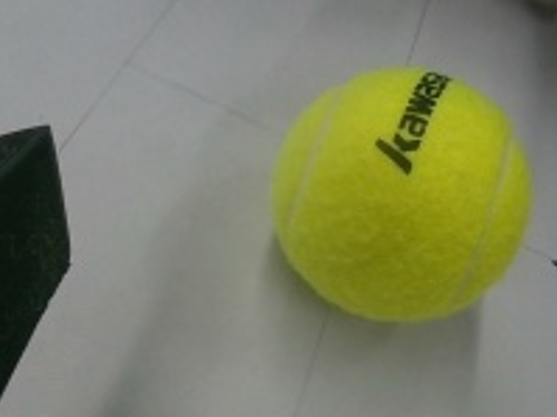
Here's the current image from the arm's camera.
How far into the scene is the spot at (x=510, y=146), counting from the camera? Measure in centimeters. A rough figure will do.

Roughly 14 centimetres

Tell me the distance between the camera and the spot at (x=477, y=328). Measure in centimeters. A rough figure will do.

Roughly 19 centimetres

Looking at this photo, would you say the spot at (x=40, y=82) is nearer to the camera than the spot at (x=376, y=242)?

No

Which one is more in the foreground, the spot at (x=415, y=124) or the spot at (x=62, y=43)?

The spot at (x=415, y=124)

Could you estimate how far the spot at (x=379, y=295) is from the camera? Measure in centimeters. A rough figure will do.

Roughly 14 centimetres

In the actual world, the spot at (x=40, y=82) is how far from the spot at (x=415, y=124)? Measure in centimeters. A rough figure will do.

Roughly 12 centimetres

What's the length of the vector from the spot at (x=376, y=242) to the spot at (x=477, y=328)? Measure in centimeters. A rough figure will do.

Roughly 7 centimetres

